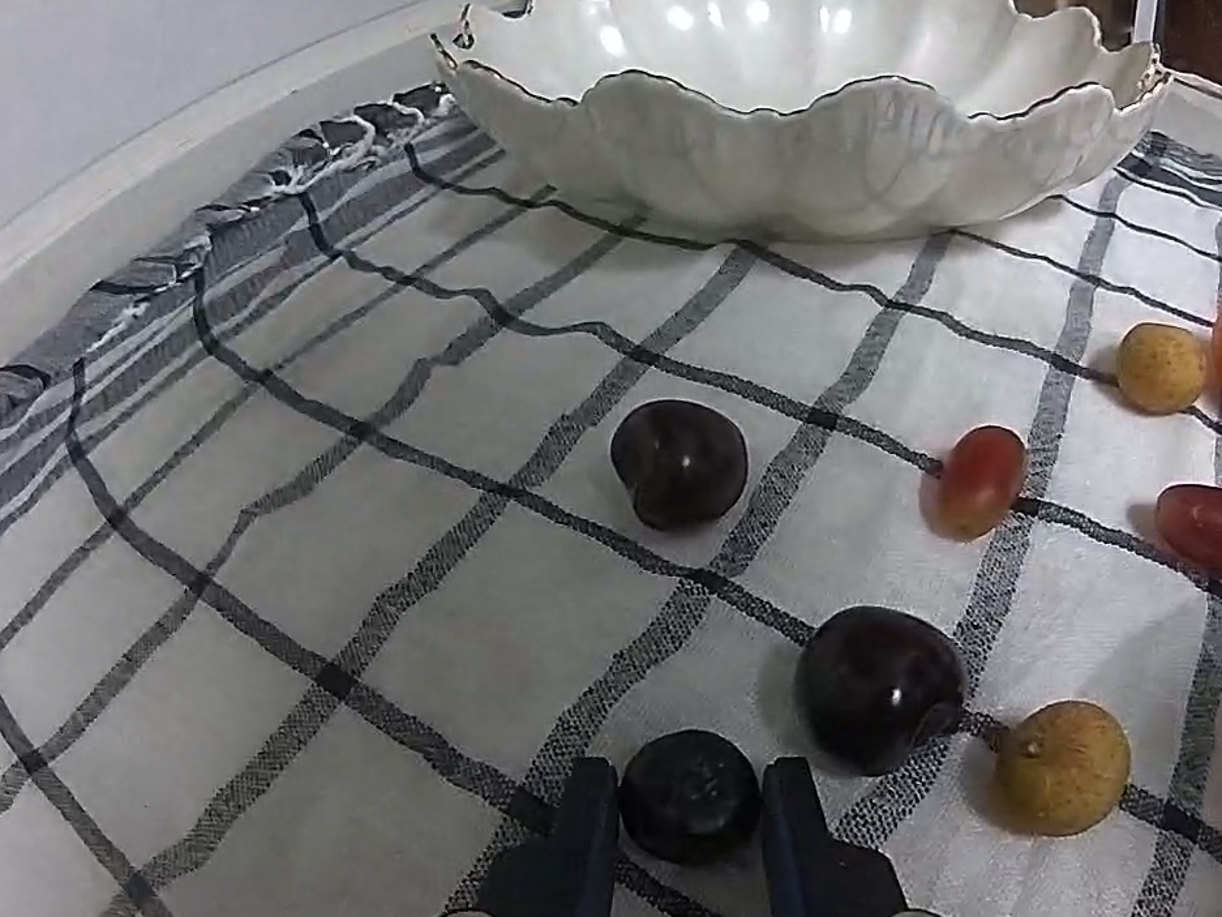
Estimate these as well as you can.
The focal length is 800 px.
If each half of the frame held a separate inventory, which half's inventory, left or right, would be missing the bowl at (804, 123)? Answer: left
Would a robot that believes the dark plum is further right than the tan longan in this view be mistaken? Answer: yes
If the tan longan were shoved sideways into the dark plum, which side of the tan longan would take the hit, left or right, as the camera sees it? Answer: left
